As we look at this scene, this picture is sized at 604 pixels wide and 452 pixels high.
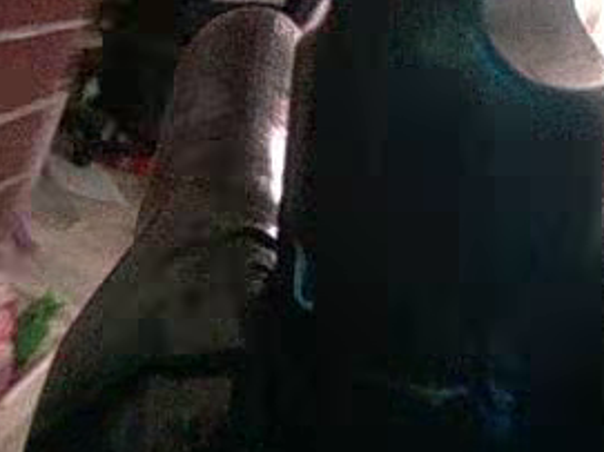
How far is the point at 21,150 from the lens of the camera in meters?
0.44

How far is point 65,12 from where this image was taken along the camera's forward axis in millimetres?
395

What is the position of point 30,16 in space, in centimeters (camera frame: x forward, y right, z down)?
(35.6, -10.8, -8.3)

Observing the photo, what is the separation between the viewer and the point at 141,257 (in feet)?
0.23

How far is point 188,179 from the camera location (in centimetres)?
7.5

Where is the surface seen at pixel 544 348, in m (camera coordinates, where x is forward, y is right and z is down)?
(0.064, 0.017, 0.008)

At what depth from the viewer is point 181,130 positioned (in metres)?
0.09

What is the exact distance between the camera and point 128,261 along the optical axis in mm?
71

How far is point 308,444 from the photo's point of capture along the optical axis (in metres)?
0.07

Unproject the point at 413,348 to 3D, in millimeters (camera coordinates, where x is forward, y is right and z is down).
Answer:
(63, 8, 8)

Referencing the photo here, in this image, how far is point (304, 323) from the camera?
6.5 cm

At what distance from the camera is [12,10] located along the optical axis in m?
0.33
